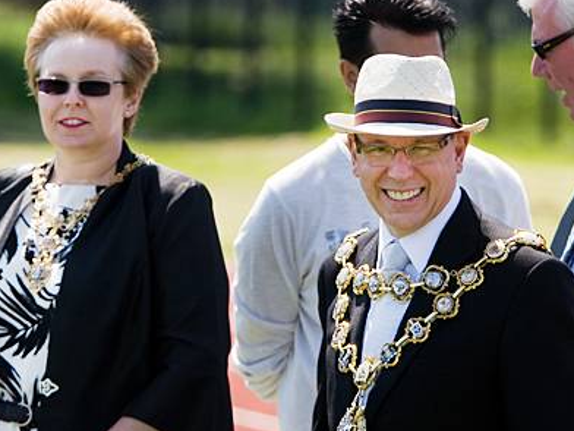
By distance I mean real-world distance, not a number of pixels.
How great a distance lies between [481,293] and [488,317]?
85 mm

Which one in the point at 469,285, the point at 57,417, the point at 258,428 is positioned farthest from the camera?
the point at 258,428

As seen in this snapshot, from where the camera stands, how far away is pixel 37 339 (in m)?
9.11

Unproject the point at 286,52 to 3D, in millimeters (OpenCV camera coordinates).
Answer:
(-14, -3114, 70082)

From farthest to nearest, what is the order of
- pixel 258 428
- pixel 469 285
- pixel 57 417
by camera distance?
pixel 258 428, pixel 57 417, pixel 469 285

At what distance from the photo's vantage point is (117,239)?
9.10 m

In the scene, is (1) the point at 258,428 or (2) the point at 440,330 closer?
(2) the point at 440,330

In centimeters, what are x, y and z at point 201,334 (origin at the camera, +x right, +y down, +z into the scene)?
(-21, 30, 911)

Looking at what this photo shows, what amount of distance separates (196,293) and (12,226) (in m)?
0.63

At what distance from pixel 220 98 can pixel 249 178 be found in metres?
18.4

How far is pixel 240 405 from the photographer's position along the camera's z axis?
22.4m

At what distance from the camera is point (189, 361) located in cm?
905

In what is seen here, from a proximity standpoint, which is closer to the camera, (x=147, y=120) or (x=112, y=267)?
(x=112, y=267)

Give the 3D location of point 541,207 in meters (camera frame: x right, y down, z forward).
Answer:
(2.83, -0.09, 40.90)

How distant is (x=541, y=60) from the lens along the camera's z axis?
28.5ft

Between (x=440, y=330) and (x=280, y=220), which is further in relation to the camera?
(x=280, y=220)

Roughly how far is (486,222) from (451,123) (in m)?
0.22

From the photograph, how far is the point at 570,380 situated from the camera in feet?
23.6

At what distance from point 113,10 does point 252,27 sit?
5553cm

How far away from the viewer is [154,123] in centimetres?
6545

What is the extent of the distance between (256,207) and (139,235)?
58.0 inches

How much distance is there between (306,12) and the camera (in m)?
61.5

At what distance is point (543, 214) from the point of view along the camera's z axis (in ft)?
130
